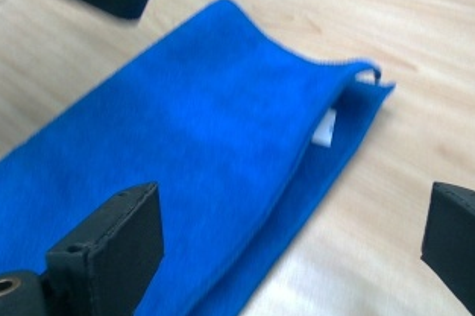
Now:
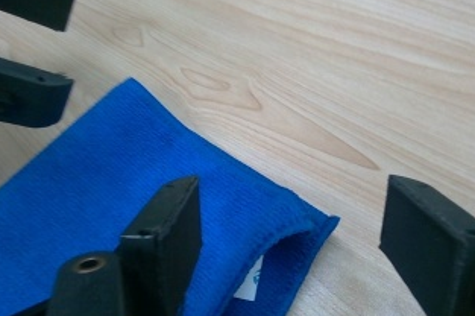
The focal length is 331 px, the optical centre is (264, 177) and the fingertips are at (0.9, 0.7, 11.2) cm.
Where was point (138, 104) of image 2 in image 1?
[228, 16]
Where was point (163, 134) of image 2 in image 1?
[248, 40]
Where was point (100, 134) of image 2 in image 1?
[191, 41]
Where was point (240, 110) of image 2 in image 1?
[303, 34]
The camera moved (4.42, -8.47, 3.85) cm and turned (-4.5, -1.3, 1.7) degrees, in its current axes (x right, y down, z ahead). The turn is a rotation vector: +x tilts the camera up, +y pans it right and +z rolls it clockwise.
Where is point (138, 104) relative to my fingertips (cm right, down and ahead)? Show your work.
In image 1: (228, 16)
Lens distortion: small
Corrected for the turn = (228, 16) rotated by (4.5, 1.3, -1.7) degrees = (229, -16)
Parallax in y = -16 − 104 = -120 px
Pixels from centre = -16 − 177 = -193 px
Depth = (focal length × move down − pixels from centre × move ahead) ÷ parallax = (331 × (-8.47) − (-193) × 3.85) ÷ (-120) = (-2803.57 − (-743.05)) ÷ (-120) = -2060.52 ÷ (-120) = 17.2 cm
Right of the camera = (x − centre x) × depth ÷ focal length = (138 − 264) × 17.2 ÷ 331 = -6.5 cm
Down from the camera = (y − centre y) × depth ÷ focal length = (104 − 177) × 17.2 ÷ 331 = -3.8 cm
Offset = (right, down, depth) − fingertips = (-6.5, -3.8, 17.2) − (0.9, 0.7, 11.2) = (-7.4, -4.5, 6.0) cm
Would the fingertips close on that exact spot? no
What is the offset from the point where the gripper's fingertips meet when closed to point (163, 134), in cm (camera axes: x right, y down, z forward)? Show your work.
In image 1: (248, 40)
Lens distortion: small
Corrected for the turn = (248, 40) rotated by (4.5, 1.3, -1.7) degrees = (250, 9)
Parallax in y = 9 − 134 = -125 px
Pixels from centre = 9 − 177 = -168 px
Depth = (focal length × move down − pixels from centre × move ahead) ÷ parallax = (331 × (-8.47) − (-168) × 3.85) ÷ (-125) = (-2803.57 − (-646.8)) ÷ (-125) = -2156.77 ÷ (-125) = 17.3 cm
Right of the camera = (x − centre x) × depth ÷ focal length = (163 − 264) × 17.3 ÷ 331 = -5.3 cm
Down from the camera = (y − centre y) × depth ÷ focal length = (134 − 177) × 17.3 ÷ 331 = -2.2 cm
Offset = (right, down, depth) − fingertips = (-5.3, -2.2, 17.3) − (0.9, 0.7, 11.2) = (-6.2, -2.9, 6.1) cm
Would the fingertips close on that exact spot? no
